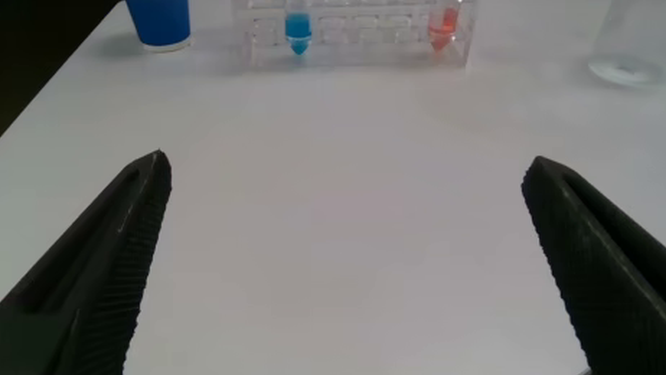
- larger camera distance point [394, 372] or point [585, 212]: Point [394, 372]
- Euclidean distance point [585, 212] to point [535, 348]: 0.182 metres
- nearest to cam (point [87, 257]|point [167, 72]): Point [87, 257]
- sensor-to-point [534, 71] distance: 0.488 metres
